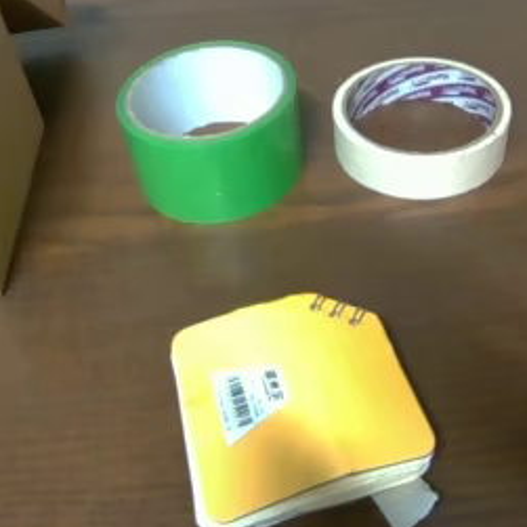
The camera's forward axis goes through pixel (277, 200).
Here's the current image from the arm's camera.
Express the location of the yellow notepad relative to the camera as a 3D vector in millimeters, with the axes being x right, y down, z forward.
(6, 73, 233)
